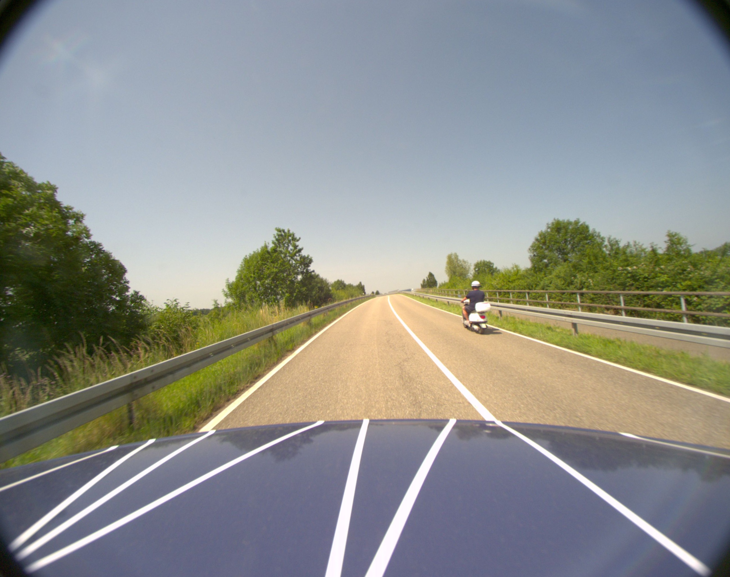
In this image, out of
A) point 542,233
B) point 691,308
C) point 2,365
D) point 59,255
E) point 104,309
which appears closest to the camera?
point 2,365

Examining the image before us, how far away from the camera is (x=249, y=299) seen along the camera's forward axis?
1756 cm

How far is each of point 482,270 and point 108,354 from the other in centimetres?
3295

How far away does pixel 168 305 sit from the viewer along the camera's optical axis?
43.7ft

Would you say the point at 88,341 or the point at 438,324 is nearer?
the point at 88,341

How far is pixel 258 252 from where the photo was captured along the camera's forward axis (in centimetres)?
1975

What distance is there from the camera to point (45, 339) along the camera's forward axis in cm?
525

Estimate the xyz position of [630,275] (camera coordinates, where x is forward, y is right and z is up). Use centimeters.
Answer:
(1017, 1048, 64)

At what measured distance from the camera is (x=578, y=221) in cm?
1656

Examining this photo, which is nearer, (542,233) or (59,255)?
(59,255)

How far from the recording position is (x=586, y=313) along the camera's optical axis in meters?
11.8

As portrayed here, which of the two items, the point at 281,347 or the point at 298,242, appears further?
the point at 298,242

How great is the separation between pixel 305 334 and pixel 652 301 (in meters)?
12.1

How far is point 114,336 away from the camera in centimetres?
721

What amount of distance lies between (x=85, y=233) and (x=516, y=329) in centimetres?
1223

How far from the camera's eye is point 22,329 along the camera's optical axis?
4.54 metres

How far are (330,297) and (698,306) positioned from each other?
25.7 metres

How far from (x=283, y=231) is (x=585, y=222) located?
20.3m

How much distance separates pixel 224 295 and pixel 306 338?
12.7 metres

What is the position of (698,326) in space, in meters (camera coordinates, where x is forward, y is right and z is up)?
(7.75, 10.04, -1.07)

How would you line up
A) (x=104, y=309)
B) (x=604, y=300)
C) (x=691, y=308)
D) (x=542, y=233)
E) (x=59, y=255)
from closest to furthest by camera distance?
(x=59, y=255) → (x=104, y=309) → (x=691, y=308) → (x=604, y=300) → (x=542, y=233)

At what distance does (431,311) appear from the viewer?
17.1 meters

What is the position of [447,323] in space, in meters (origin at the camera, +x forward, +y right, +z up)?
(11.38, 3.59, -1.42)
